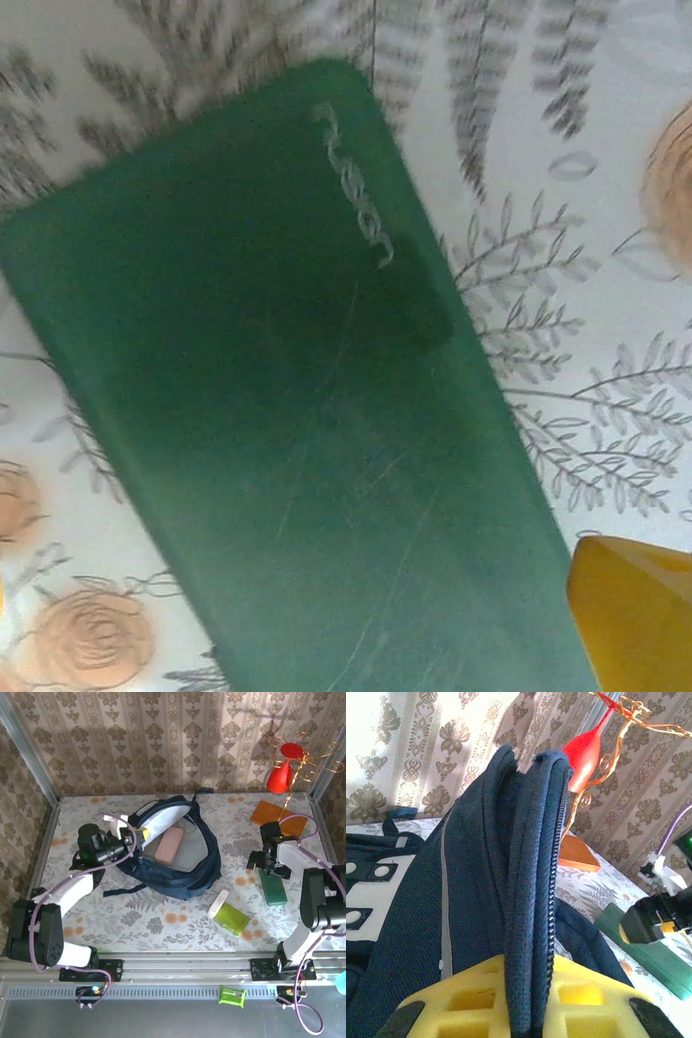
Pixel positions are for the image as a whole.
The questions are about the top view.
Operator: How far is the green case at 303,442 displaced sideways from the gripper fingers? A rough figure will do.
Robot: right 5 mm
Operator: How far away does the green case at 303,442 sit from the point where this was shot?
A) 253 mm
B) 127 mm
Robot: B) 127 mm
